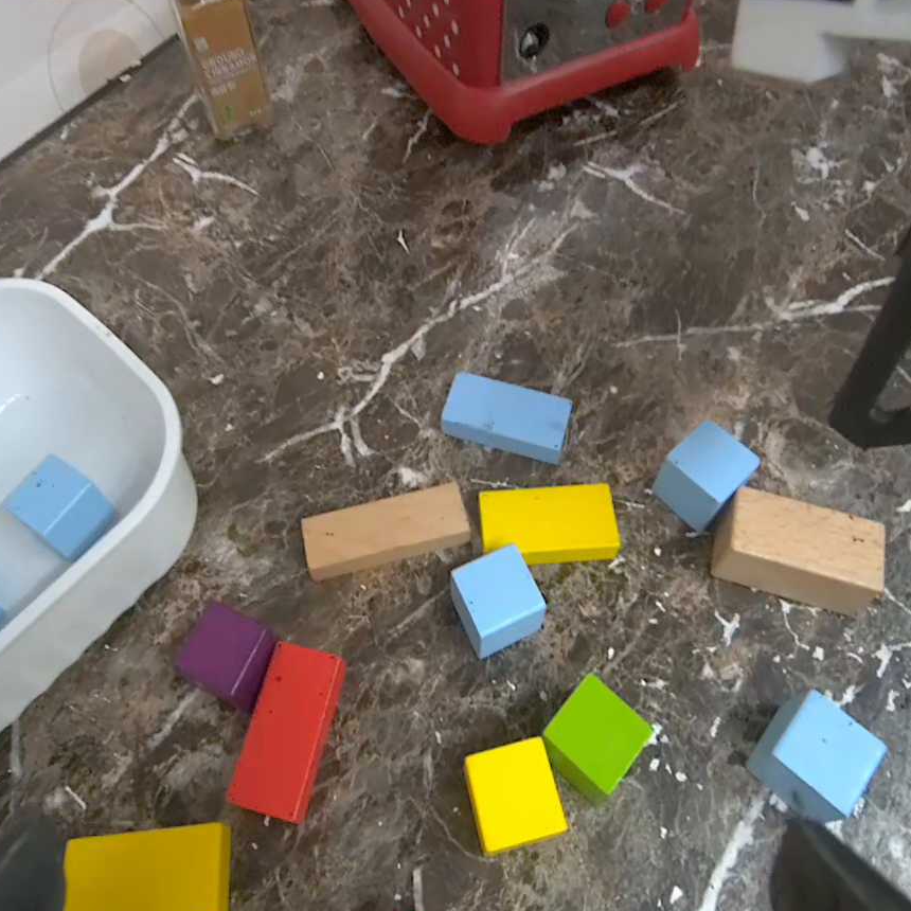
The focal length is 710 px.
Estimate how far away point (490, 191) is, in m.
0.448
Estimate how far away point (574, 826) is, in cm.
27.6
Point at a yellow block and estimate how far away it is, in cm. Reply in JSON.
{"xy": [141, 879], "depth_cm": 26.2}
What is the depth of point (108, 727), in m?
0.304
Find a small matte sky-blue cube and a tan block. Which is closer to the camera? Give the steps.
Small matte sky-blue cube: at (819, 755), depth: about 25.5 cm
Tan block: at (804, 552), depth: about 29.2 cm
Compare the depths: 25.5 < 29.2
Closer to the camera: small matte sky-blue cube
